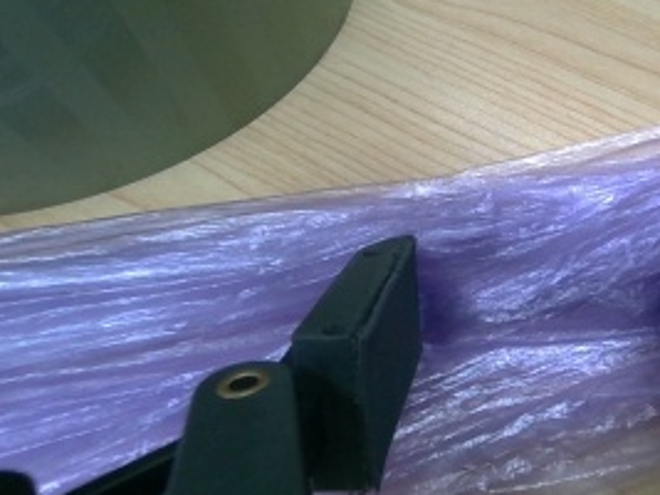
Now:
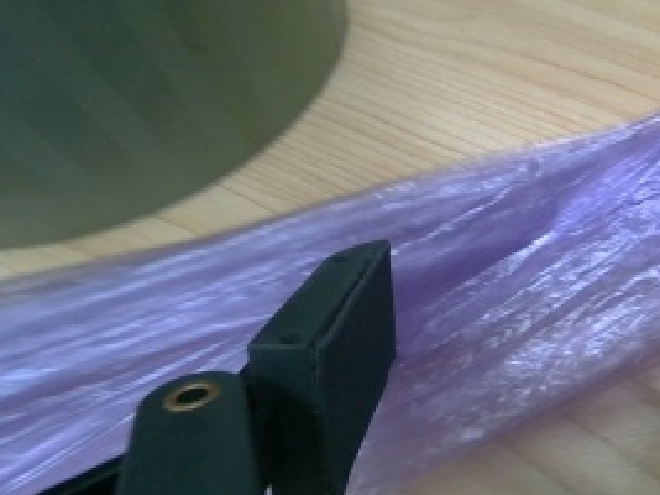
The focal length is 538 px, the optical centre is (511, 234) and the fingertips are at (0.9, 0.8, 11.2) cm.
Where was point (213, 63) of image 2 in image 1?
[190, 12]
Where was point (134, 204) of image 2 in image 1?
[87, 180]
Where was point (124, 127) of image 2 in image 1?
[73, 85]
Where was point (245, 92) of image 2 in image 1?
[229, 53]
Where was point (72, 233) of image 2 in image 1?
[9, 211]
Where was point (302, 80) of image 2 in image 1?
[300, 46]
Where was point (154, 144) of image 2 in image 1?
[111, 108]
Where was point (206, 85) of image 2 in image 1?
[180, 40]
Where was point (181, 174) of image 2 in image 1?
[145, 146]
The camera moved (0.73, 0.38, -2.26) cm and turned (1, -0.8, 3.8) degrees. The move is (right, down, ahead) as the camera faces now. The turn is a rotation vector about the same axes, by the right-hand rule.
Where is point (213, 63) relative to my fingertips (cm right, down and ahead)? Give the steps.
Same point in image 1: (190, 12)
Lens distortion: small
With the camera's turn undone = (190, 12) rotated by (-1, 0.8, -3.8) degrees = (189, 46)
Disparity in x = 189 − 213 = -24 px
Pixels from centre = 189 − 511 = -322 px
Depth = (focal length × move right − pixels from centre × move ahead) ÷ disparity = (538 × 0.73 − (-322) × (-2.26)) ÷ (-24) = (392.74 − 727.72) ÷ (-24) = -334.98 ÷ (-24) = 14.0 cm
Right of the camera = (x − centre x) × depth ÷ focal length = (213 − 511) × 14.0 ÷ 538 = -7.8 cm
Down from the camera = (y − centre y) × depth ÷ focal length = (63 − 234) × 14.0 ÷ 538 = -4.4 cm
Offset = (right, down, depth) − fingertips = (-7.8, -4.4, 14.0) − (0.9, 0.8, 11.2) = (-8.7, -5.2, 2.8) cm
Between the fingers? no
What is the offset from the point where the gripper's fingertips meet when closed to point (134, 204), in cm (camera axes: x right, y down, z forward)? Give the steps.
Same point in image 1: (87, 180)
Lens distortion: small
With the camera's turn undone = (87, 180) rotated by (-1, 0.8, -3.8) degrees = (97, 218)
Disparity in x = 97 − 134 = -37 px
Pixels from centre = 97 − 511 = -414 px
Depth = (focal length × move right − pixels from centre × move ahead) ÷ disparity = (538 × 0.73 − (-414) × (-2.26)) ÷ (-37) = (392.74 − 935.64) ÷ (-37) = -542.9 ÷ (-37) = 14.7 cm
Right of the camera = (x − centre x) × depth ÷ focal length = (134 − 511) × 14.7 ÷ 538 = -10.3 cm
Down from the camera = (y − centre y) × depth ÷ focal length = (204 − 234) × 14.7 ÷ 538 = -0.8 cm
Offset = (right, down, depth) − fingertips = (-10.3, -0.8, 14.7) − (0.9, 0.8, 11.2) = (-11.2, -1.6, 3.5) cm
Between the fingers? no
